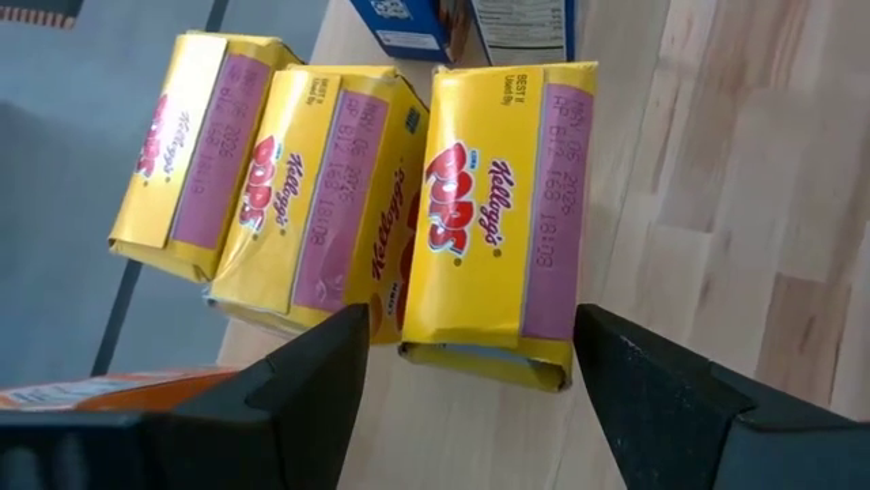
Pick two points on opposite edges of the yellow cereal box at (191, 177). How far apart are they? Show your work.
Actual size ≈ 7.1 cm
Edges: (158, 268), (244, 35)
Size in the image = sqrt((244 - 158)^2 + (268 - 35)^2) = 248 px
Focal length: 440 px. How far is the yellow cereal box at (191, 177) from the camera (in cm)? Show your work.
Distance from the camera = focal length * actual size / size in the image = 440 * 7.1 / 248 = 12.6 cm
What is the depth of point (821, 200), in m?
0.310
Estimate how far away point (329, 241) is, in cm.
10.9
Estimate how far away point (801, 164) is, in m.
0.317
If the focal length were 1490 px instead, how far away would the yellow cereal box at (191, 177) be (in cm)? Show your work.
Distance from the camera = focal length * actual size / size in the image = 1490 * 7.1 / 248 = 42.7 cm
